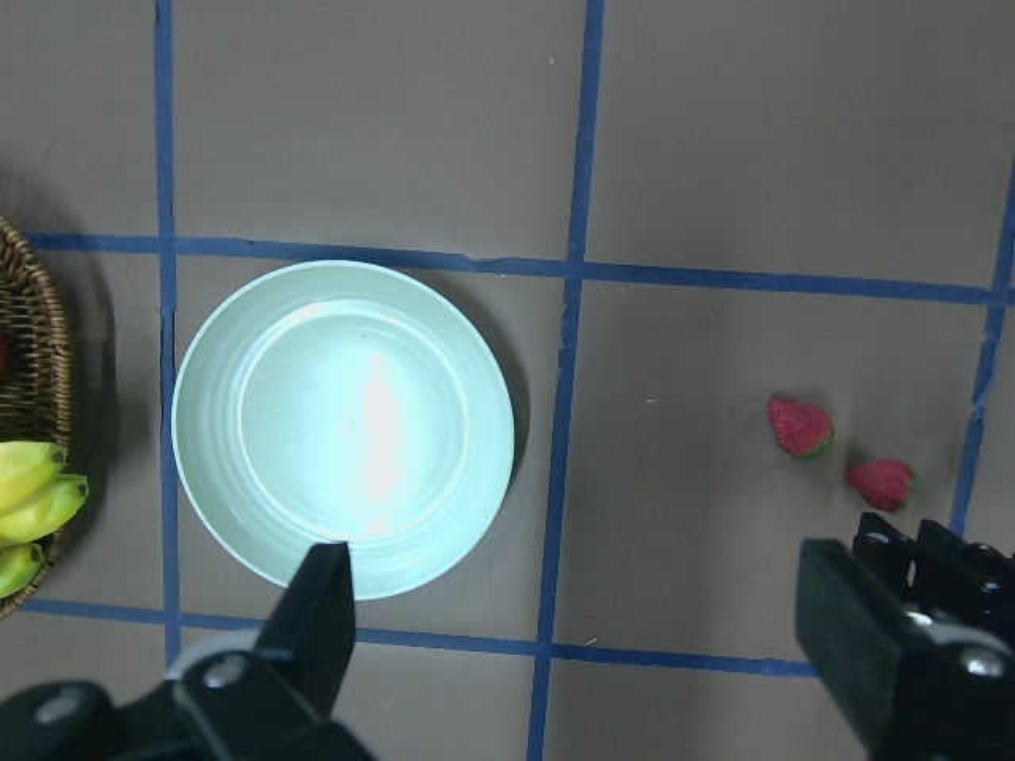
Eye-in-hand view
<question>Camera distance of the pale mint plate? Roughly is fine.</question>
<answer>44 centimeters</answer>
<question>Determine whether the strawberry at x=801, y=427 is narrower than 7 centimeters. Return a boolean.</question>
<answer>true</answer>
